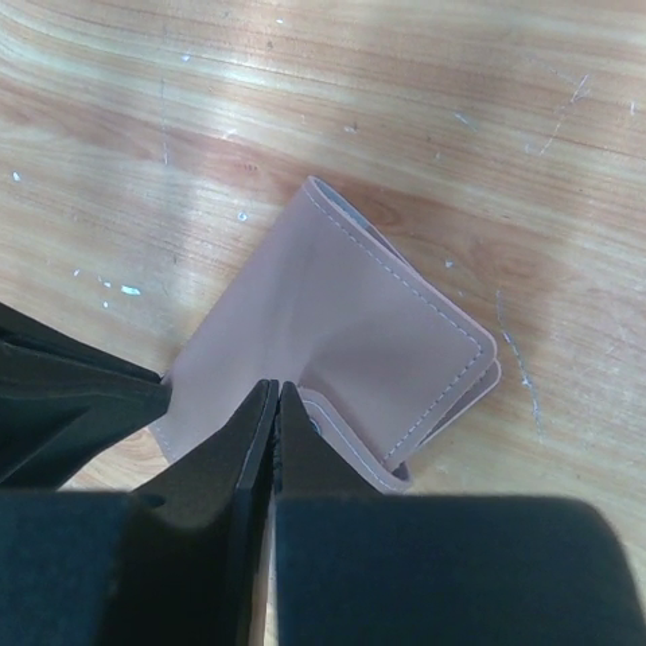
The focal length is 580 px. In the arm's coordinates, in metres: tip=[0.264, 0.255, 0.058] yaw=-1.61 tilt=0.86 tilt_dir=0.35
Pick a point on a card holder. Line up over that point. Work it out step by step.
Card holder: at (330, 319)
Going straight down, the gripper lands at: (332, 370)
Gap right in the image ≈ 0.008 m
Gap up in the image ≈ 0.018 m
Image right, in the arm's axes = (cos(yaw), sin(yaw)) = (cos(-1.61), sin(-1.61)) = (-0.039, -0.999)
Image up, in the arm's axes = (-sin(yaw), cos(yaw)) = (0.999, -0.039)
Move = gap right × image right + gap up × image up = 0.008 × (-0.039, -0.999) + 0.018 × (0.999, -0.039) = (0.018, -0.009) m
Goal = tip + move = (0.264, 0.255) + (0.018, -0.009) = (0.282, 0.246) m
Length of the move = √(0.018² + (-0.009)²) = 0.02012 m
Lined up before the move (within 0.02 m)? 0.02012 ≥ 0.02, so no
